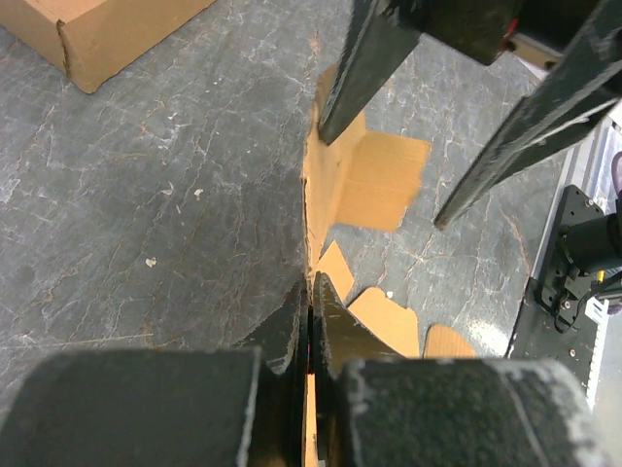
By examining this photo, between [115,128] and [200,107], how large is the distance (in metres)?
0.077

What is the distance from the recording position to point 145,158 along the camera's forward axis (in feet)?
1.057

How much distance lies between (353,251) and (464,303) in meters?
0.138

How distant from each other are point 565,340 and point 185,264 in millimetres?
431

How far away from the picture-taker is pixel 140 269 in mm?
295

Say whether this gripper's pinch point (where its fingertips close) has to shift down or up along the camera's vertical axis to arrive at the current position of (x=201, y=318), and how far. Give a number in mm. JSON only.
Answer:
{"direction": "down", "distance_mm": 47}

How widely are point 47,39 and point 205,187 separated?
0.513 ft

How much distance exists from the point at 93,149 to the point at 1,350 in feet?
0.523

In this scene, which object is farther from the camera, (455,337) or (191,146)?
(455,337)

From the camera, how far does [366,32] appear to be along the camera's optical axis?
14.9cm

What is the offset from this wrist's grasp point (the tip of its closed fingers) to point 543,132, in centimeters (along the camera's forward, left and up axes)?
(-1.6, -8.2, 5.5)

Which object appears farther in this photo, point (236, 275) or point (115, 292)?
point (236, 275)

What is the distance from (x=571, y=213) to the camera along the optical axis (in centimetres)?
50.8

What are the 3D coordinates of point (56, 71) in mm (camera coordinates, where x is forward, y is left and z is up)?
(315, 217, 136)

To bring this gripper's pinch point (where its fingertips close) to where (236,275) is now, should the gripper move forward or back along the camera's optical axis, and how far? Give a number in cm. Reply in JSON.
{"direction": "forward", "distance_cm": 17.3}

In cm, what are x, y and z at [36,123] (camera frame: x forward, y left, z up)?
(29.7, 22.1, 8.8)

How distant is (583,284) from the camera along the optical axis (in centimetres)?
46.5

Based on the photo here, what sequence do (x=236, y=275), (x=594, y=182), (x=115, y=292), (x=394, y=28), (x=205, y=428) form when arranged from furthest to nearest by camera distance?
(x=594, y=182) → (x=236, y=275) → (x=115, y=292) → (x=394, y=28) → (x=205, y=428)

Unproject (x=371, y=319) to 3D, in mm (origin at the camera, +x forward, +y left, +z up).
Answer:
(356, -51, -79)

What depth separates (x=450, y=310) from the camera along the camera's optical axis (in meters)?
0.395

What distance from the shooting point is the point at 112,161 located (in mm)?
311

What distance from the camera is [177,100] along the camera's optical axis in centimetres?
34.9

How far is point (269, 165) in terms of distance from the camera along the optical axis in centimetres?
36.5

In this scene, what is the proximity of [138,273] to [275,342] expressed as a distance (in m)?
0.246

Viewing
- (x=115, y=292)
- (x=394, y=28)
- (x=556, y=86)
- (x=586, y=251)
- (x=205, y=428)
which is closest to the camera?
(x=205, y=428)

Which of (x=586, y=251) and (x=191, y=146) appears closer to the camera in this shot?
(x=191, y=146)

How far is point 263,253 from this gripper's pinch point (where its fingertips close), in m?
0.193
